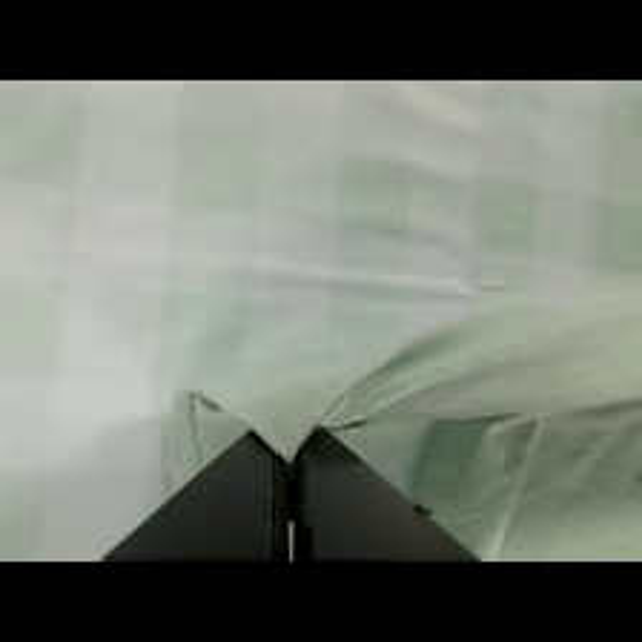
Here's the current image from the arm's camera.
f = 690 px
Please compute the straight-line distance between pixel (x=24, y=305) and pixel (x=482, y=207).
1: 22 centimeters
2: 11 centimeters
1: 22 centimeters
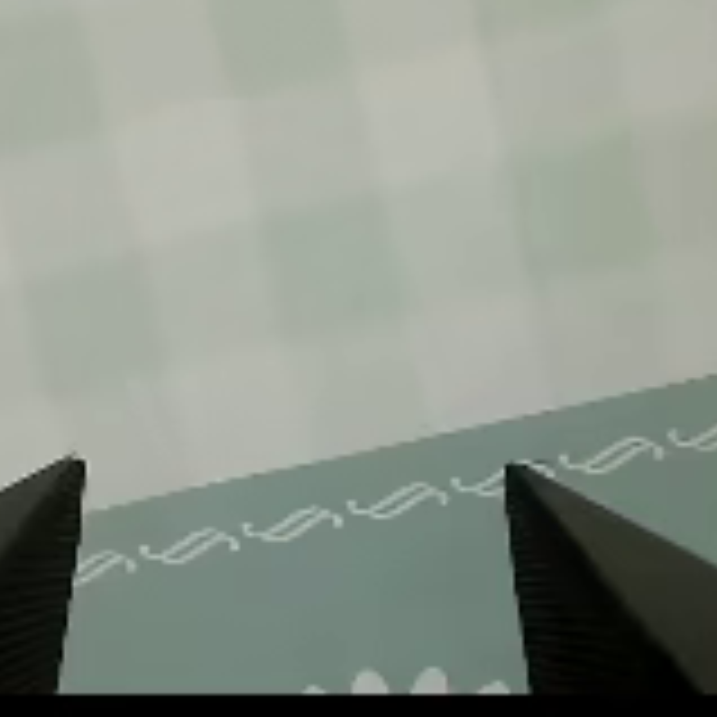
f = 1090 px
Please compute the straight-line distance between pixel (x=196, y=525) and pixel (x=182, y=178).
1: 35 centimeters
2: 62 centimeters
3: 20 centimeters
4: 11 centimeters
4: 11 centimeters
